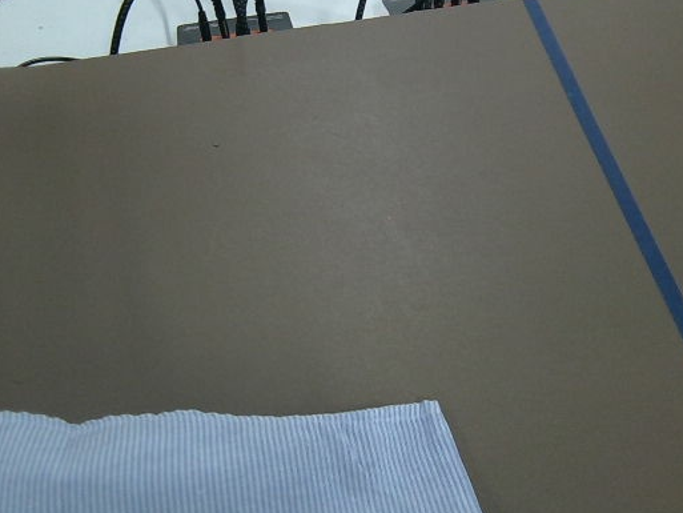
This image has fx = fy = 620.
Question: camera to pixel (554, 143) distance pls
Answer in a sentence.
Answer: Its depth is about 35.3 cm.

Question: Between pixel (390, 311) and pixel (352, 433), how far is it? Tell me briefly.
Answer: Somewhere around 6.3 cm.

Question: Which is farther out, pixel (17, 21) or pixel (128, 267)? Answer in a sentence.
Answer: Pixel (17, 21) is more distant.

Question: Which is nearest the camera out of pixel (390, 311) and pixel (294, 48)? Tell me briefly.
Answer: Pixel (390, 311), it seems.

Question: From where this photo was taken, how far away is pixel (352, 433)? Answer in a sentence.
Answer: That's 27.2 cm.

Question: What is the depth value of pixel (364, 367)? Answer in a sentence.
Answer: Pixel (364, 367) sits about 29.3 cm away.

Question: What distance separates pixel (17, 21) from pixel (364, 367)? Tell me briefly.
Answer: Best guess: 45.0 cm.

